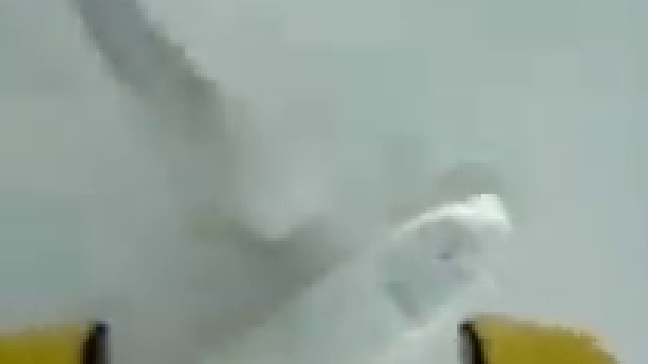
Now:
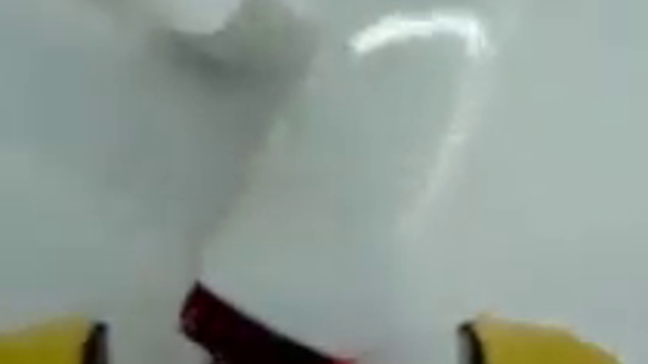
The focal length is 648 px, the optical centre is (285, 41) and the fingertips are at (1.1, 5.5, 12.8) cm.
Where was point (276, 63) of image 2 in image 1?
[297, 248]
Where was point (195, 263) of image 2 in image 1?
[192, 359]
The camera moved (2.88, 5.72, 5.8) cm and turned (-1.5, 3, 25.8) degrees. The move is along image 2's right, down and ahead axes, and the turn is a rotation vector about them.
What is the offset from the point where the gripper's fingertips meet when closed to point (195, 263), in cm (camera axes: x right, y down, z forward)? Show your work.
Match in image 1: (192, 359)
Lens distortion: too large to triangulate
Depth by eye ≈ 16.1 cm
Right of the camera ≈ -2.3 cm
Down from the camera ≈ 5.8 cm
Offset = (right, down, depth) - fingertips = (-2.3, 5.8, 16.1) - (1.1, 5.5, 12.8) = (-3.4, 0.3, 3.3) cm
Is that point where the fingertips would close? no
